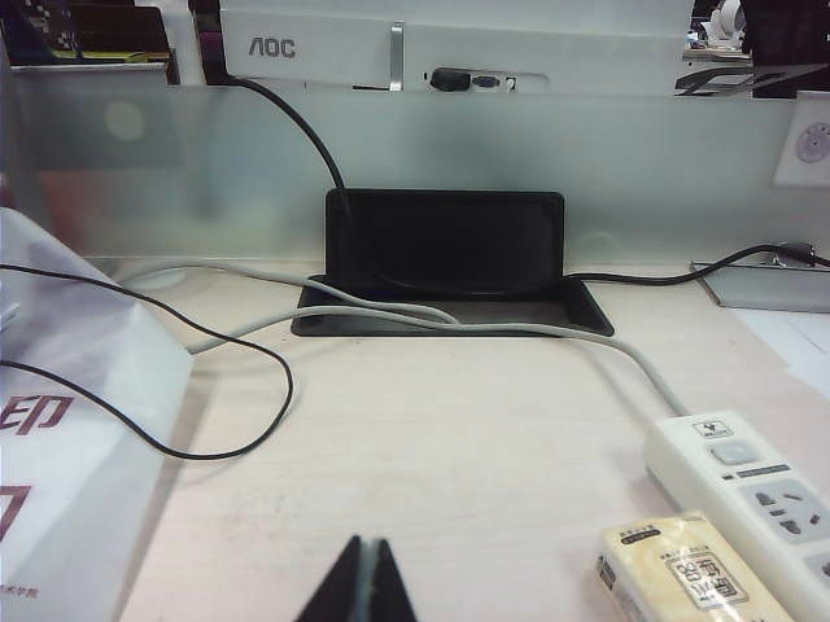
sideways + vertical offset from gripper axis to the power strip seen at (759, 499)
163 mm to the right and 130 mm down
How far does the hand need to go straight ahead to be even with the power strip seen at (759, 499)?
136 mm
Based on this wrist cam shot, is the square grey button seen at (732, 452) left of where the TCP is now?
no
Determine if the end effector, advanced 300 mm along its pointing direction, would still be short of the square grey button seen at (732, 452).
no
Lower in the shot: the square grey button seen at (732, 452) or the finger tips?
the finger tips
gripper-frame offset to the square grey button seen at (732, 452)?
164 mm to the right, 130 mm down and 167 mm forward
